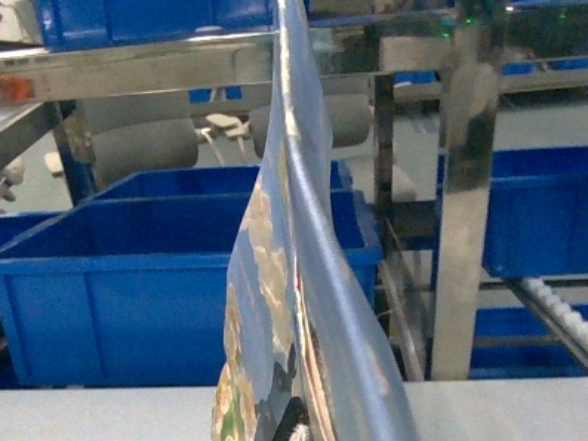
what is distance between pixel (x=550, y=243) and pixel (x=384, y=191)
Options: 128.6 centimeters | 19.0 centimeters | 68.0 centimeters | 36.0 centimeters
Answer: 36.0 centimeters
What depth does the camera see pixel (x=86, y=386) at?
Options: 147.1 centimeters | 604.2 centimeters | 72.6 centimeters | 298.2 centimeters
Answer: 72.6 centimeters
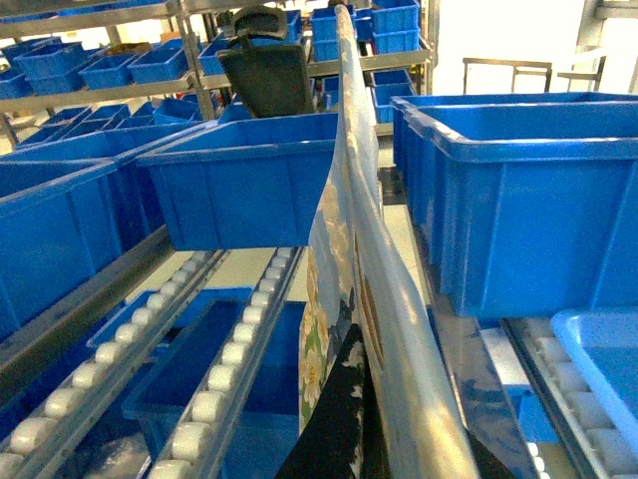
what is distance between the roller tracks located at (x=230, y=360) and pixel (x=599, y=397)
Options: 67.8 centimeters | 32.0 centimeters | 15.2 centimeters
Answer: 32.0 centimeters
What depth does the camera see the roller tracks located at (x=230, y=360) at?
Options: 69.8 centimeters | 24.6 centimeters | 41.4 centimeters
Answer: 41.4 centimeters
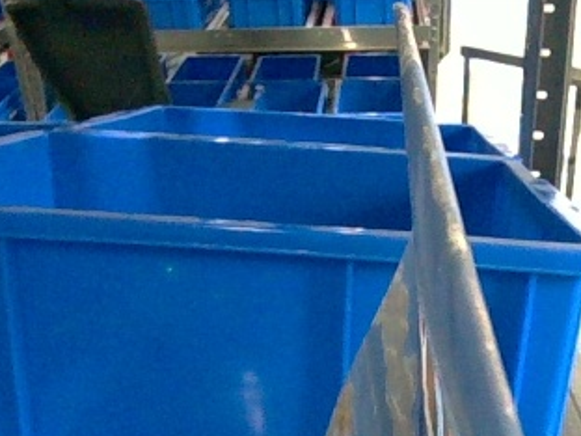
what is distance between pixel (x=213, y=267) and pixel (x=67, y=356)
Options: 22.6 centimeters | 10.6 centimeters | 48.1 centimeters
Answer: 10.6 centimeters
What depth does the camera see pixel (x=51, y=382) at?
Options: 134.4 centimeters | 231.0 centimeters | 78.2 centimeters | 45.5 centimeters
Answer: 45.5 centimeters
